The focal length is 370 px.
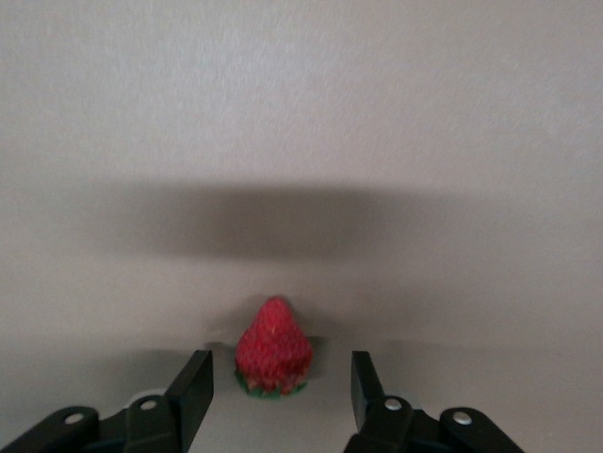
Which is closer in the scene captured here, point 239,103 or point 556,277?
point 239,103

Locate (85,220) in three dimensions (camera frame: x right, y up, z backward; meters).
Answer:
(-0.085, 0.004, -0.141)

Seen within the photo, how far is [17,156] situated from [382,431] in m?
0.155

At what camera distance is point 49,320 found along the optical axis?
0.149 meters

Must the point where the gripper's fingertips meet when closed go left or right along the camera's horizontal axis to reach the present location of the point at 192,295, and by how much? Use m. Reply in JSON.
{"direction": "left", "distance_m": 0.036}

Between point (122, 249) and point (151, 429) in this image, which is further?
point (122, 249)

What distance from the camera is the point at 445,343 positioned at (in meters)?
0.170

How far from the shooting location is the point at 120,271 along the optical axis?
14.7 cm

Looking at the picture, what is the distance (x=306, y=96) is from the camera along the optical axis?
140mm

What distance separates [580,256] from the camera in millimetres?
167

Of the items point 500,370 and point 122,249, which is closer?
point 122,249

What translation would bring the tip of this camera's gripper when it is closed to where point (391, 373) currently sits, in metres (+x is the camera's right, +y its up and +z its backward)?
(0.051, -0.005, -0.007)

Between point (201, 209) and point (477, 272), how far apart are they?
0.405ft

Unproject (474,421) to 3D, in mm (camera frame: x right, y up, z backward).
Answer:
(48, -54, -102)

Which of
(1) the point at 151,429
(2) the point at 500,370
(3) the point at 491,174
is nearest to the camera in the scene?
(1) the point at 151,429

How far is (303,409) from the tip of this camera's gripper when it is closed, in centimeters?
2.4

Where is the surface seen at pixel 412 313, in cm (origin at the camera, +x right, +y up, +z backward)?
(4.9, -3.8, -16.5)

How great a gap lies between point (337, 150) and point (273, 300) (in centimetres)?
6.7

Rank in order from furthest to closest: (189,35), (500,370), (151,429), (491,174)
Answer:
(500,370), (491,174), (189,35), (151,429)

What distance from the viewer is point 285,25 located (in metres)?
0.134

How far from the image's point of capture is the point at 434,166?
0.151 m

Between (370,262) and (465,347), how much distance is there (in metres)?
0.065

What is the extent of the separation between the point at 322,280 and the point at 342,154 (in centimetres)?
5.4

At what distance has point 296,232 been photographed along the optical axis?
0.151 metres

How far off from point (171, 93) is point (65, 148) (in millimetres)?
44

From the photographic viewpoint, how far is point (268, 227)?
150 millimetres

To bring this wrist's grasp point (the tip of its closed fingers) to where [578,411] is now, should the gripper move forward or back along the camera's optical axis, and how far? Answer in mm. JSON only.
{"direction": "forward", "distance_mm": 23}
